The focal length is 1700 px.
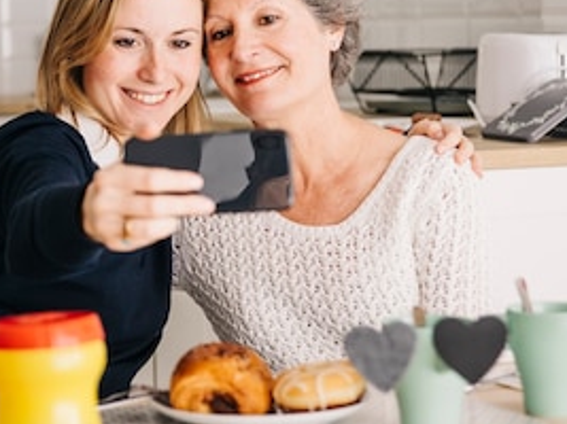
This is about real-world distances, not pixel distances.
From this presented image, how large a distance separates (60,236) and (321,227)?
0.68 metres

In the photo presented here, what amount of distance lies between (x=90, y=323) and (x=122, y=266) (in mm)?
606

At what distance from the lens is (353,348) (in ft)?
4.83

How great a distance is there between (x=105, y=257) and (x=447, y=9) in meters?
2.46

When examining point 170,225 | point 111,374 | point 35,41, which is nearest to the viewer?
point 170,225

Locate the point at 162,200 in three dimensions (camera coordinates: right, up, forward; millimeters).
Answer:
(-104, 10, 1455)

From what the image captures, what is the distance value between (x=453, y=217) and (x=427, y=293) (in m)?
0.10

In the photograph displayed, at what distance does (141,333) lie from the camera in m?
2.03

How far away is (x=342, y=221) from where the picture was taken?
219 centimetres

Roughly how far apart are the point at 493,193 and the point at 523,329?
148 centimetres

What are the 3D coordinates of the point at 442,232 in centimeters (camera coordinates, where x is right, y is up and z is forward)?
(20, -3, 218)

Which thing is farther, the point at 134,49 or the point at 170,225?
the point at 134,49

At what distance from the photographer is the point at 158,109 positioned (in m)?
2.10

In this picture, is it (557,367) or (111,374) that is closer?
(557,367)

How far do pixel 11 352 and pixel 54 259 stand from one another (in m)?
0.25

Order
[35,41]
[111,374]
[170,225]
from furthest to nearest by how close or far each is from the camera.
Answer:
[35,41] → [111,374] → [170,225]

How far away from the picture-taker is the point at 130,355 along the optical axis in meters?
2.04

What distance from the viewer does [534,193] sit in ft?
10.3

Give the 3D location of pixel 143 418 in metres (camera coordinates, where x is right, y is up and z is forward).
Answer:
(-0.13, -0.20, 1.64)

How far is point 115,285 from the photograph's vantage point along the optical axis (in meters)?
1.97

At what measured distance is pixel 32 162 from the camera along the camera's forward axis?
6.04 ft

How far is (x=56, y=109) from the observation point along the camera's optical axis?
2098 mm
